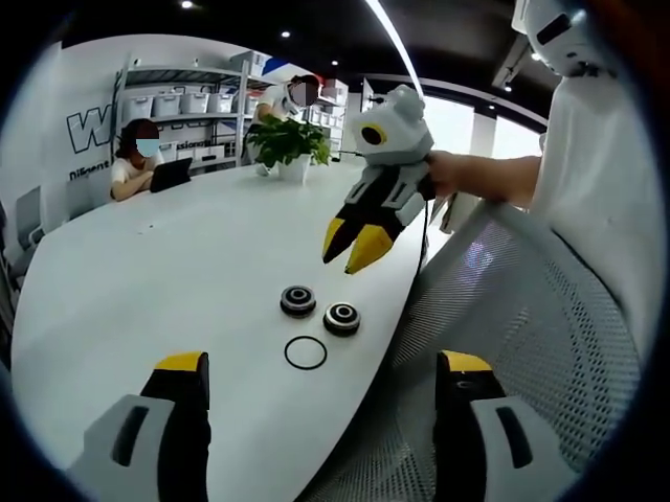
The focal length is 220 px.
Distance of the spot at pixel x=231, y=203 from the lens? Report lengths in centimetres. Somewhere near 61.3 cm.
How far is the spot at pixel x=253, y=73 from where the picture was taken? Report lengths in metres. 2.004 m or so.
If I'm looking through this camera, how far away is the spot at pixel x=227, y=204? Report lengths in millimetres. That's 602 mm.
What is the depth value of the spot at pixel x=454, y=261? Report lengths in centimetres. Looks like 29.5 cm.
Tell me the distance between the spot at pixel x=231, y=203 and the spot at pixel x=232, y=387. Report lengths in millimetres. roughly 567 mm
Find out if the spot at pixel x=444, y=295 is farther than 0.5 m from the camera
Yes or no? no
